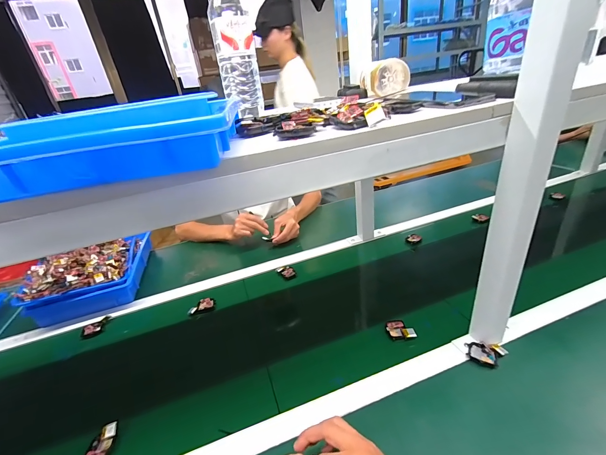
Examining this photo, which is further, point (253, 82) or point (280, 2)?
point (280, 2)

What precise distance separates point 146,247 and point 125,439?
527 millimetres

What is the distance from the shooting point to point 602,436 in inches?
15.34

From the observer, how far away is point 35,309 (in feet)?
2.240

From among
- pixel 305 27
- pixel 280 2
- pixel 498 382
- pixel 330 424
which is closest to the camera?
pixel 330 424

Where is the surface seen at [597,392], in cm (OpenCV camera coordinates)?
(43.8, 24.6, 43.3)

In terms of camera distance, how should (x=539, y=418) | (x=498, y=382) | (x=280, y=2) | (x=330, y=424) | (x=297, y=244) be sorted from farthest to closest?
(x=280, y=2), (x=297, y=244), (x=498, y=382), (x=539, y=418), (x=330, y=424)

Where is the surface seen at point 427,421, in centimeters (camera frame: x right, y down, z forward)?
(19.6, 30.6, 46.0)

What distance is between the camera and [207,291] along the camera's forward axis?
780mm

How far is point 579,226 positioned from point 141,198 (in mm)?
1465

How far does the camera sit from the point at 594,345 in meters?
0.492

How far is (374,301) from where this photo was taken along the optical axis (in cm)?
94.0

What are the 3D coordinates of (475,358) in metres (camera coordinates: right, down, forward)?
(0.294, 0.224, 0.497)

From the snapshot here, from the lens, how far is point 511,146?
383 millimetres

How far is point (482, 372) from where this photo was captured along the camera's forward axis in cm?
48.4

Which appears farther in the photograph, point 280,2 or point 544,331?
point 280,2

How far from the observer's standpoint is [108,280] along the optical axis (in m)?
0.734

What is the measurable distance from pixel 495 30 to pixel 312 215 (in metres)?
0.774

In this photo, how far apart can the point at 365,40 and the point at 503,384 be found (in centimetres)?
72.6

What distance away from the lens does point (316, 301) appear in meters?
1.122

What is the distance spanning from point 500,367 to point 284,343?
2.481 ft

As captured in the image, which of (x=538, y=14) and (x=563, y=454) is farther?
(x=563, y=454)

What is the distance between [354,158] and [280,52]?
3.848 feet
